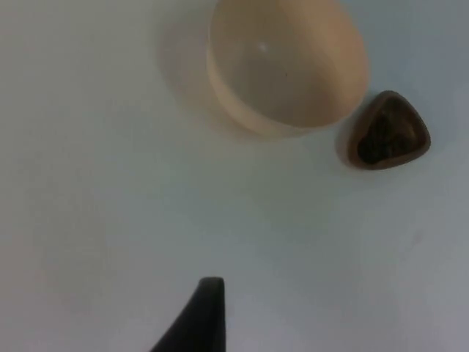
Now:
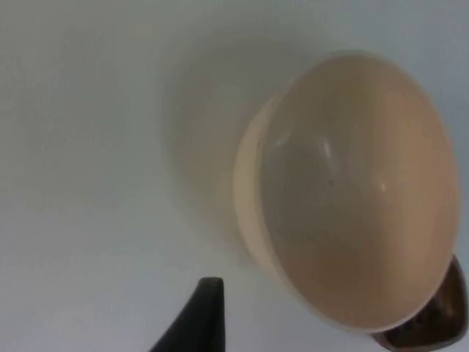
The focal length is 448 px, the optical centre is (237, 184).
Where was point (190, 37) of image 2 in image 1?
[161, 21]
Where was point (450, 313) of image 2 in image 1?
[414, 134]
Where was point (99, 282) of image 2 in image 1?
[159, 168]
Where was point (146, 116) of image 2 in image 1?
[152, 71]
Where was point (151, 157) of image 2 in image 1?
[163, 93]
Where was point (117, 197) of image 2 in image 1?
[152, 119]
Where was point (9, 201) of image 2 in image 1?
[94, 134]
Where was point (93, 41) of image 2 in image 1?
[107, 40]
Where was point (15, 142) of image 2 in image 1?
[86, 104]
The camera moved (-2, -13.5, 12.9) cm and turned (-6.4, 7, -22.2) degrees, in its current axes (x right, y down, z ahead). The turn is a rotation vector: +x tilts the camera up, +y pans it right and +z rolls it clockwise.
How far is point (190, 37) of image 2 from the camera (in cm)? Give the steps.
Same point in image 1: (161, 21)
Lens distortion: small
Corrected for the turn = (161, 21) rotated by (6.4, -7, 22.2) degrees = (182, -70)
Shift in y = -70 - 37 = -107 px
Pixels from centre = -70 - 184 = -254 px
Depth = (focal length * move down - pixels from centre * move ahead) / shift = (448 * (-13.5) - (-254) * 12.9) / (-107) = (-6048 - (-3276.6)) / (-107) = -2771.4 / (-107) = 25.9 cm
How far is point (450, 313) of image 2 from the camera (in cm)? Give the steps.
Same point in image 1: (414, 134)
Lens distortion: small
Corrected for the turn = (414, 134) rotated by (6.4, -7, 22.2) degrees = (371, 146)
Shift in y = 146 - 313 = -167 px
Pixels from centre = 146 - 184 = -38 px
Depth = (focal length * move down - pixels from centre * move ahead) / shift = (448 * (-13.5) - (-38) * 12.9) / (-167) = (-6048 - (-490.2)) / (-167) = -5557.8 / (-167) = 33.3 cm
